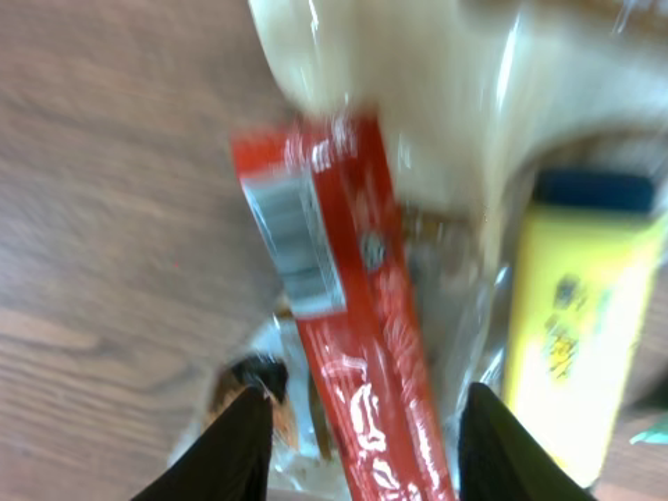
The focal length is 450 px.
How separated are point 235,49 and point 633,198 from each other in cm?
11.4

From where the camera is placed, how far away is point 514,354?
0.10 meters

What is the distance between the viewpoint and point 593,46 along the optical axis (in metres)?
0.12

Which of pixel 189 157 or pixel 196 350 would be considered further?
pixel 196 350

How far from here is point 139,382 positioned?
195mm

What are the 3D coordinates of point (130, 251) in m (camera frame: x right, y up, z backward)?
(-0.076, 0.000, -0.172)

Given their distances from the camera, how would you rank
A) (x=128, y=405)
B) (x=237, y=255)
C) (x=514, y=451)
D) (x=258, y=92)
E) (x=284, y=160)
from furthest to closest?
1. (x=128, y=405)
2. (x=237, y=255)
3. (x=258, y=92)
4. (x=284, y=160)
5. (x=514, y=451)

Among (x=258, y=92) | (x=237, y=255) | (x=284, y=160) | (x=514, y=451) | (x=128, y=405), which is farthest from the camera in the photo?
(x=128, y=405)

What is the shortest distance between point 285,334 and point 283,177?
0.158ft

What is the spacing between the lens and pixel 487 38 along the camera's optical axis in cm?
11.5

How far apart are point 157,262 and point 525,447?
144 millimetres

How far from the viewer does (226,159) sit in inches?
5.92

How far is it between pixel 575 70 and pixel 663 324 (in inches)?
3.35

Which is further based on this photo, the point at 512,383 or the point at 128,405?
the point at 128,405

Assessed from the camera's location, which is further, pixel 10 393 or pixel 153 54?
pixel 10 393

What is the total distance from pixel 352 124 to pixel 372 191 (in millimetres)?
14

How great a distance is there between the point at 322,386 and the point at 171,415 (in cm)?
11.6

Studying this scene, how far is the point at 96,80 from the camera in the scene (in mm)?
151

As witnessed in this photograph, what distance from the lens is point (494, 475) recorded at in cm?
6.7

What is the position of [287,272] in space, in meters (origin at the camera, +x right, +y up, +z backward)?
(-0.010, -0.005, -0.103)

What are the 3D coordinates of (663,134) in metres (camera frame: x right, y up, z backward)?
(0.091, 0.032, -0.119)

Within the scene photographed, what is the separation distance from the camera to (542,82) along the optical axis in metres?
0.12

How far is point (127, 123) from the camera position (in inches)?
6.04
